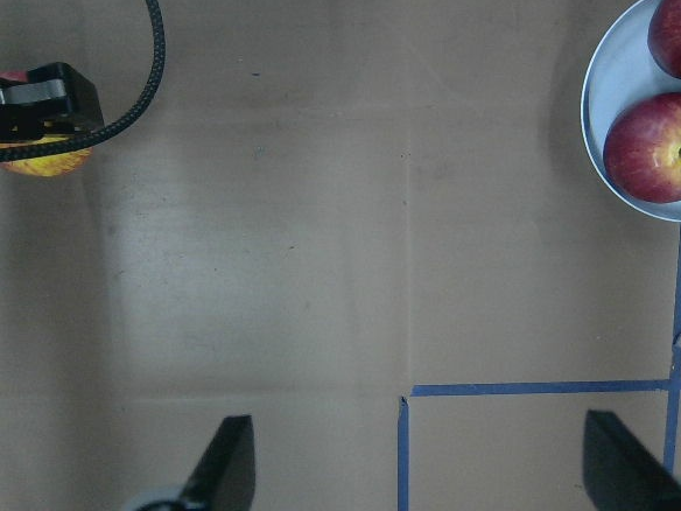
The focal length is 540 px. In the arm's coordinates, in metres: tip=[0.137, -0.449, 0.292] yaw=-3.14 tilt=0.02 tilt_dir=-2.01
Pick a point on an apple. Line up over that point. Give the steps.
Apple: at (667, 142)
Spot straight below the gripper: (389, 272)
Error right in the image ≈ 0.190 m
Error up in the image ≈ 0.097 m
Image right, in the arm's axes = (cos(yaw), sin(yaw)) = (cos(-3.14), sin(-3.14)) = (-1.000, -0.002)
Image up, in the arm's axes = (-sin(yaw), cos(yaw)) = (0.002, -1.000)
Move = error right * image right + error up * image up = 0.190 * (-1.000, -0.002) + 0.097 * (0.002, -1.000) = (-0.190, -0.097) m
New position = tip + move = (0.137, -0.449) + (-0.190, -0.097) = (-0.053, -0.546) m
Distance to move = sqrt((-0.190)^2 + (-0.097)^2) = 0.213 m
Already lined up (within 0.02 m)? 0.213 >= 0.02, so no
